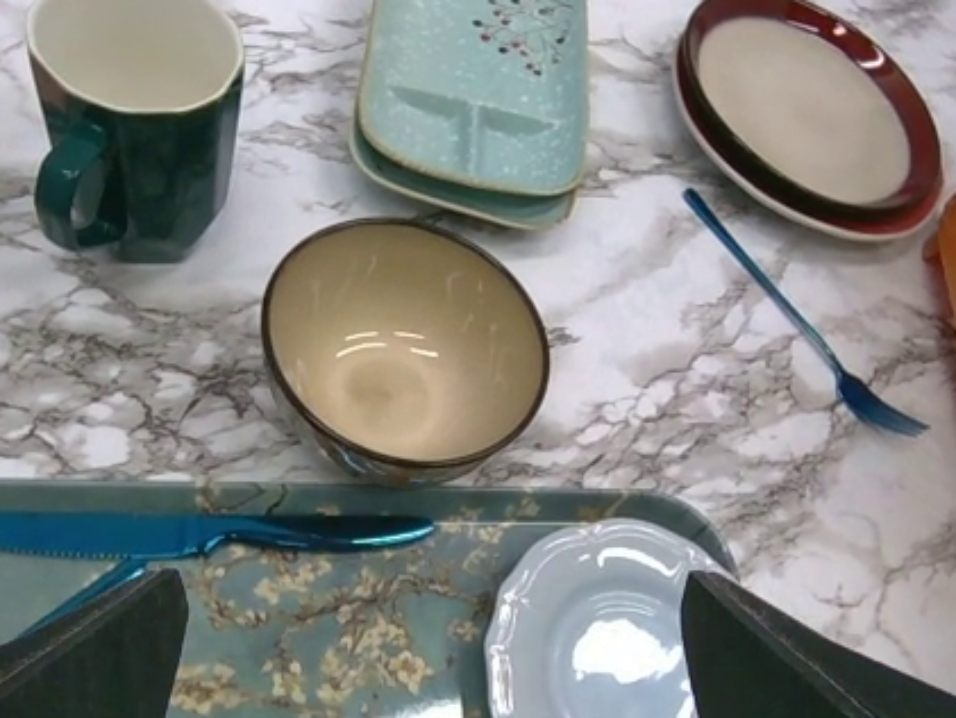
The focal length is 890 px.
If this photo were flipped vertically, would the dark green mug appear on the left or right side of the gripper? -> Left.
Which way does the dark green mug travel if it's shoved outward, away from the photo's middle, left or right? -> Left.
